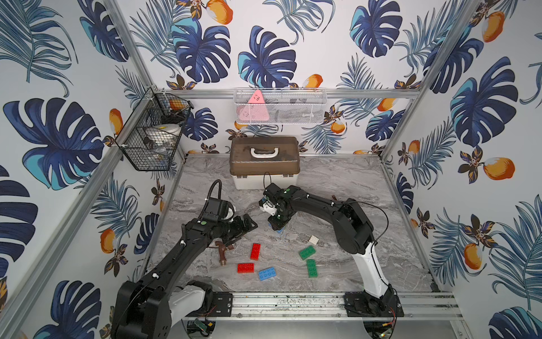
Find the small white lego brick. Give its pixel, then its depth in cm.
(313, 239), 90.4 cm
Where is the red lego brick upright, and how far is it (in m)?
(254, 253), 0.867 m
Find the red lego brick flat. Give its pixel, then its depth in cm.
(242, 267), 83.2 cm
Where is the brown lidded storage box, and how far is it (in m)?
(250, 167), 0.972 m
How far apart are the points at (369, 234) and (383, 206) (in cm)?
51.5
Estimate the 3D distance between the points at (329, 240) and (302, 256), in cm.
14.4
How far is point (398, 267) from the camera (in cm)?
84.9
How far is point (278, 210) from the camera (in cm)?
81.3
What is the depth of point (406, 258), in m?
0.869
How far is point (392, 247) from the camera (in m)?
0.898
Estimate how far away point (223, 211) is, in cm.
68.9
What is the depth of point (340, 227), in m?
0.540
